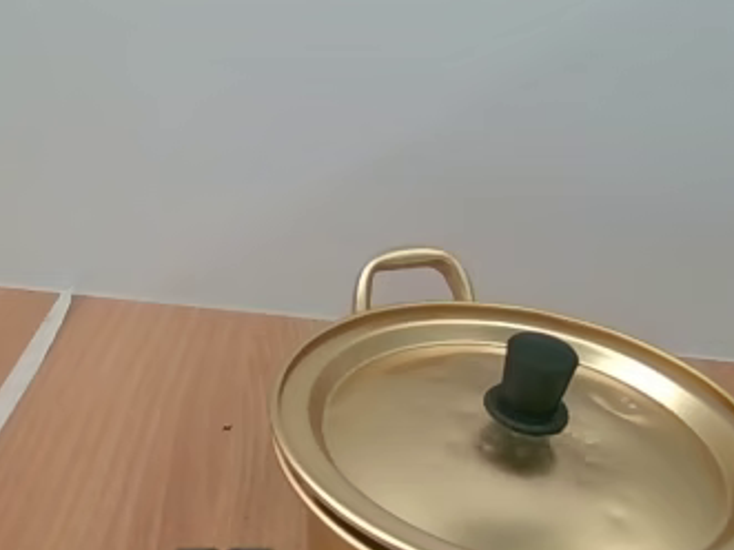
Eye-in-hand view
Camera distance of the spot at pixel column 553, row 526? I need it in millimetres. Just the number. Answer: 244
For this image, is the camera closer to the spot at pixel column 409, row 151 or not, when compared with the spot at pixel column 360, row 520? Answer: no
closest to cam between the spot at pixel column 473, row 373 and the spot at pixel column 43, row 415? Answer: spot at pixel column 473, row 373
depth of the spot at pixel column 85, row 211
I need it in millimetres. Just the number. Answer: 472
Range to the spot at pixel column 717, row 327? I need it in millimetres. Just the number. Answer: 504
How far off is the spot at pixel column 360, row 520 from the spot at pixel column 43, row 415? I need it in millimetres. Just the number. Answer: 209
